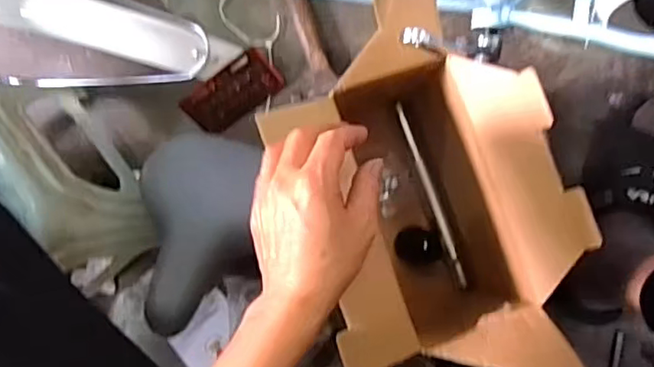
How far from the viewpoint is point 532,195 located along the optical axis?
534mm

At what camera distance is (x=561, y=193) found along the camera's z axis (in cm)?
51.6

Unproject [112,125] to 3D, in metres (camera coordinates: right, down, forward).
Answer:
(-0.305, -0.082, 0.838)

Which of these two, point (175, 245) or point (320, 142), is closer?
point (320, 142)

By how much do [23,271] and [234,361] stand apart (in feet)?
0.96

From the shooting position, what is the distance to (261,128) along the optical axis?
0.53m

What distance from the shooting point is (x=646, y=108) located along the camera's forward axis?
2.284 feet

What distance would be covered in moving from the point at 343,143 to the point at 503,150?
18.5 cm

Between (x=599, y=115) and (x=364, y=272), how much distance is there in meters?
0.41

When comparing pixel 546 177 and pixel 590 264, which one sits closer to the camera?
pixel 546 177

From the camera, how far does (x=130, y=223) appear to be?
0.72 meters

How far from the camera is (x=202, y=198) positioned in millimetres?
701

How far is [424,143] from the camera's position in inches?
28.99

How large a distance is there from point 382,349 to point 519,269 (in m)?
0.16

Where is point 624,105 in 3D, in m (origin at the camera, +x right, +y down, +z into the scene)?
(0.372, -0.097, 0.736)

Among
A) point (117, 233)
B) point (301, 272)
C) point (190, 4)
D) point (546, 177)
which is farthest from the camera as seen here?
point (190, 4)

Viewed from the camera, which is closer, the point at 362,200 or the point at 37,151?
the point at 362,200

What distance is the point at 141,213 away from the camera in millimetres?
725

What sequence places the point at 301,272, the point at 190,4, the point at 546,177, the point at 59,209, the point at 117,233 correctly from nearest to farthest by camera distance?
the point at 301,272 → the point at 546,177 → the point at 59,209 → the point at 117,233 → the point at 190,4

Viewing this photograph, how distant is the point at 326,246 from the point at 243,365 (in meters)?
0.09

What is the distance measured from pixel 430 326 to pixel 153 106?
0.48 meters

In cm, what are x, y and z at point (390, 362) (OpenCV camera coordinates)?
(5.7, 16.1, 52.9)

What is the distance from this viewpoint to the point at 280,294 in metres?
0.40
